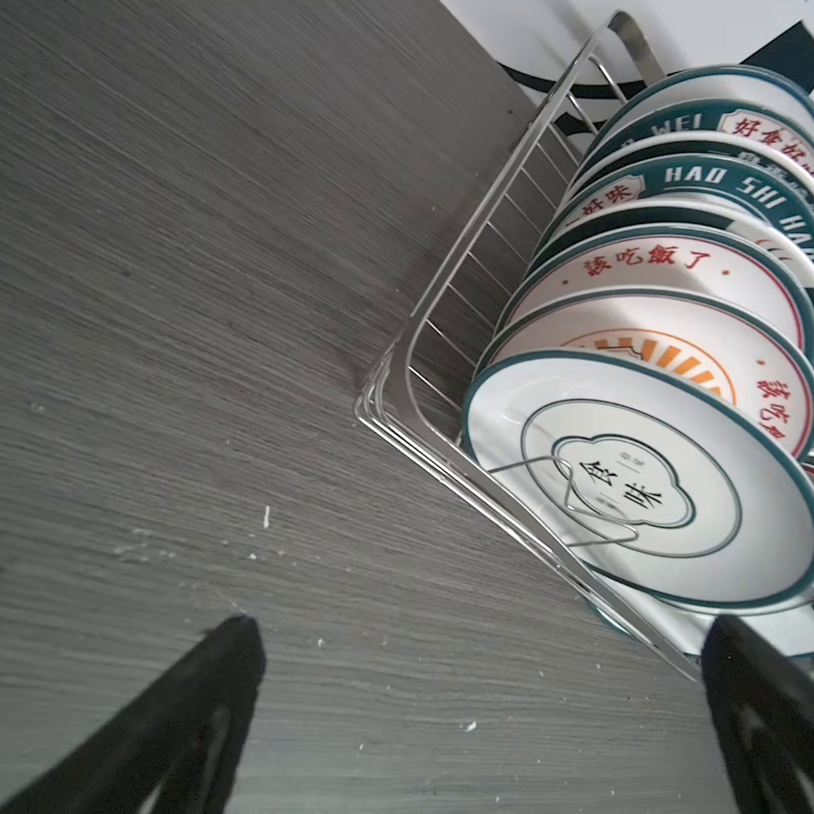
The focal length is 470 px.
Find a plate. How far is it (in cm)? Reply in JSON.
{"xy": [670, 465], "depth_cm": 22.2}
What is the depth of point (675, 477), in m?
0.23
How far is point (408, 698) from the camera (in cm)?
26.5
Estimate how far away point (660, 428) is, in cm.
20.7
